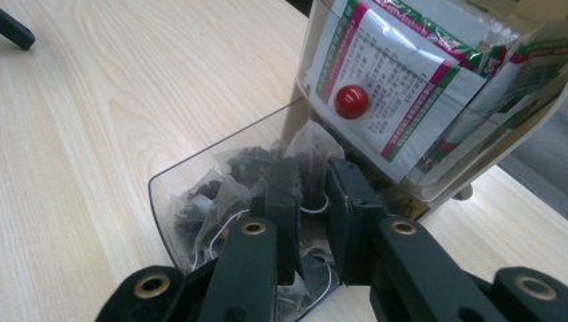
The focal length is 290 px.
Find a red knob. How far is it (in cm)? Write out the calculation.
Pixel: (351, 101)
Endpoints: (335, 109), (366, 94)
Size in pixels = sqrt((366 - 335)^2 + (109 - 94)^2) = 34 px
Actual size ≈ 1.7 cm
Distance = focal length * actual size / size in pixels = 290 * 1.7 / 34 = 14.5 cm
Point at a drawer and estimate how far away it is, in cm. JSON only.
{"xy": [166, 195], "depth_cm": 19.5}
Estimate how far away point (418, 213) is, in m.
0.177
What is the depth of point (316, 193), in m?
0.104
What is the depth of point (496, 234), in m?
0.289
